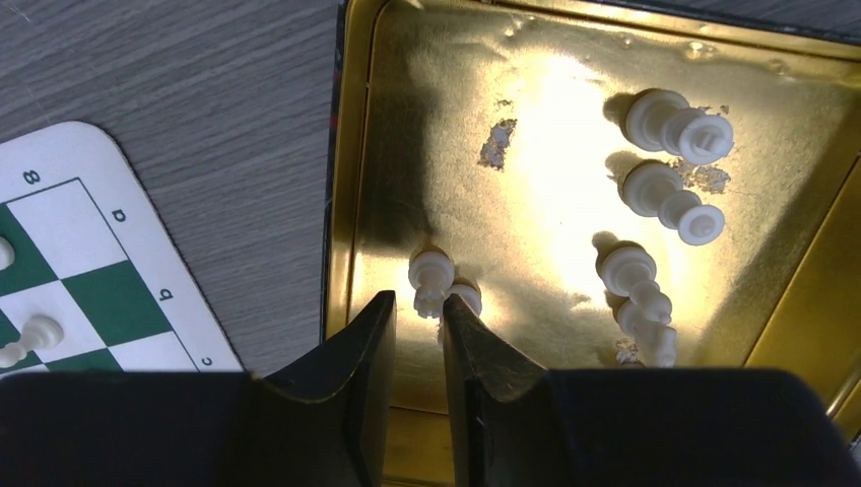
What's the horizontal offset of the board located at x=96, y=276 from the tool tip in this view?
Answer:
left: 5.5 inches
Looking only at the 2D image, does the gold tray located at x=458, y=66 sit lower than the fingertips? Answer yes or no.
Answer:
no
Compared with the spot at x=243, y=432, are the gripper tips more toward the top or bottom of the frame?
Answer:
top
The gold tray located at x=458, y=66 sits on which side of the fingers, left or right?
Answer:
right
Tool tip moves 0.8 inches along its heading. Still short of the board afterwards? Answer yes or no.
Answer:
yes
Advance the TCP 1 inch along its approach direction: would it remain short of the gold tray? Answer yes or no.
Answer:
yes
